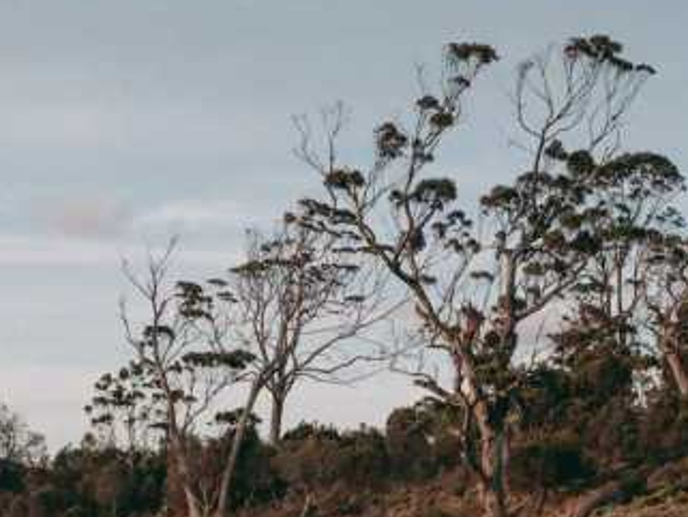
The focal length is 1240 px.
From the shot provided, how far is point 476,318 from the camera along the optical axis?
137 ft

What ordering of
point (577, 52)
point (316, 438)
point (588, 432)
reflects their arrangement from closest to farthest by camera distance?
1. point (577, 52)
2. point (588, 432)
3. point (316, 438)

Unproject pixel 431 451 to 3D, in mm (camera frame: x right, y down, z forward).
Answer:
(4678, 10325, 66191)

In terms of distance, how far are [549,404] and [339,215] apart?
23.8 m

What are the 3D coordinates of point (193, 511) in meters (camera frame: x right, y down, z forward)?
(-8.12, 13.71, 66.04)

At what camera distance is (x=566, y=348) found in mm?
51005

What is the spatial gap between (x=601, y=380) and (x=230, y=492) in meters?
21.4

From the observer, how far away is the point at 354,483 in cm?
6554

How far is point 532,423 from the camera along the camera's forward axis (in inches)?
2477

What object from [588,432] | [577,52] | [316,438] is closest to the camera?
[577,52]

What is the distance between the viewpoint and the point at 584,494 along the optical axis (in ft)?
163

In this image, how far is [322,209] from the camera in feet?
133

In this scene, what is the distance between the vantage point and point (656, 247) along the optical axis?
56149 mm

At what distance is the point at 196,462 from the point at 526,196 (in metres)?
35.4

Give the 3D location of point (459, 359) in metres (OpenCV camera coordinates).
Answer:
(3.78, 3.34, 41.07)

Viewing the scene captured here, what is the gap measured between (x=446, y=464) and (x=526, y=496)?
13.2 metres

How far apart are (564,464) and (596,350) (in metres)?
5.00

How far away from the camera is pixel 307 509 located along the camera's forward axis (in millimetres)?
62303

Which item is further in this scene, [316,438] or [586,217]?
[316,438]

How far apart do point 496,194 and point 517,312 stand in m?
4.09

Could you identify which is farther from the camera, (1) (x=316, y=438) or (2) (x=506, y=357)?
(1) (x=316, y=438)

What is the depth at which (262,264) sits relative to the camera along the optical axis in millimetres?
57798
